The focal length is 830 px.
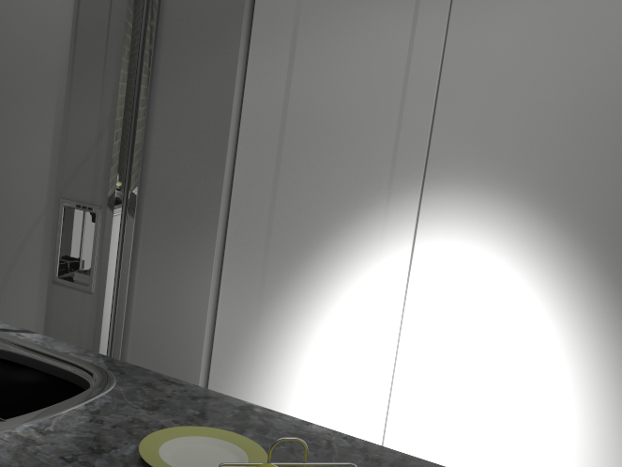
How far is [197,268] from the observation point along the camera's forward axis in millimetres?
2886

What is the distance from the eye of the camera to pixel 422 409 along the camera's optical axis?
2597mm

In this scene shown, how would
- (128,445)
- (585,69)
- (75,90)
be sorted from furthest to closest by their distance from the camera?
(75,90)
(585,69)
(128,445)

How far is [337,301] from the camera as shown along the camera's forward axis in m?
2.70

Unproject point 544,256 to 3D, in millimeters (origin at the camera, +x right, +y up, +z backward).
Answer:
(665, -64, -2399)

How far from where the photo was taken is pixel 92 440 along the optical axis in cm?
141

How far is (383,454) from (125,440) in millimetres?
466

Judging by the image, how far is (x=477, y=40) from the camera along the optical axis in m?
2.44

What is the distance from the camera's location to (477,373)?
98.9 inches

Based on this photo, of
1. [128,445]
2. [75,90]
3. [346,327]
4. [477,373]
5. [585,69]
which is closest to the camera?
[128,445]

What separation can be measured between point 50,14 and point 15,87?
33 centimetres

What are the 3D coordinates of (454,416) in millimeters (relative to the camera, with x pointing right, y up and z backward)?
(435, -556, -2552)

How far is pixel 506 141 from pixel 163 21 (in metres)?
1.26

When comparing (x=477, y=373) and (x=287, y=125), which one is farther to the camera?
(x=287, y=125)

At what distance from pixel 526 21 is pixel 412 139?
0.47 meters

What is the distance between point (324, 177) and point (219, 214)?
0.40m

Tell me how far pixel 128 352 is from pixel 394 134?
1.28m

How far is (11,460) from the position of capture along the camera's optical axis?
4.23ft

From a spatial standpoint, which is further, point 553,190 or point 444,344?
point 444,344

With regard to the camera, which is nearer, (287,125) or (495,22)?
(495,22)

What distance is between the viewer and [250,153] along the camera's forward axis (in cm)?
280

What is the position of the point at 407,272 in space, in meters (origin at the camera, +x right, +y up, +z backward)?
(0.30, -0.12, -2.59)

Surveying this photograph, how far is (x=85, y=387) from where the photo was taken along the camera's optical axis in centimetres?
173
